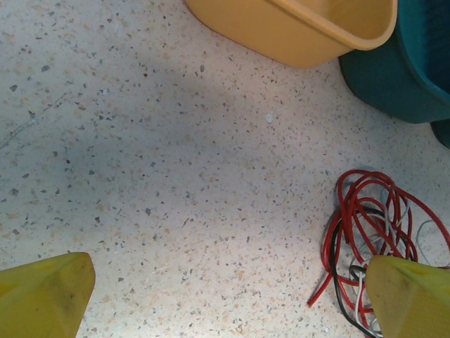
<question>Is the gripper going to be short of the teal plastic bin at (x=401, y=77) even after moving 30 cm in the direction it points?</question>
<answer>no</answer>
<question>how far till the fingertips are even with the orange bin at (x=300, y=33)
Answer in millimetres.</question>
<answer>128 mm</answer>
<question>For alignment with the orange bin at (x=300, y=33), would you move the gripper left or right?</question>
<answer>right</answer>
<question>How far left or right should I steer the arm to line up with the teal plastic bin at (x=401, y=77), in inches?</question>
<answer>5.4 in to the right</answer>
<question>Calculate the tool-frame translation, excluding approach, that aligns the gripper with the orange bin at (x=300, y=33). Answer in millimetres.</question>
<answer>45 mm to the right; 71 mm up</answer>
